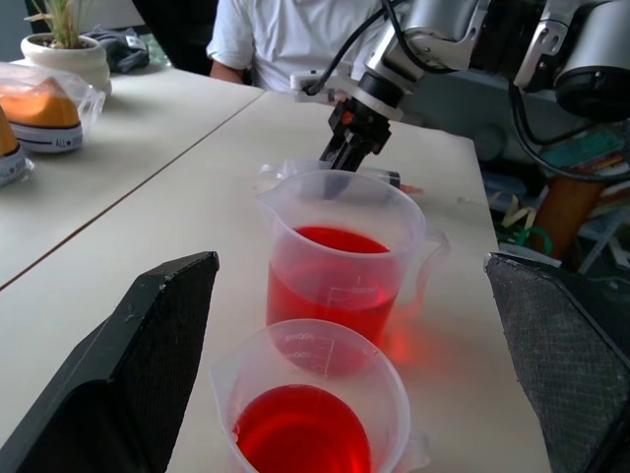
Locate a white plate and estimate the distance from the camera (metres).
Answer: Not in view.
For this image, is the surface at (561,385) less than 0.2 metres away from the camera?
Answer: Yes.
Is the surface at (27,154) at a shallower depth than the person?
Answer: Yes.
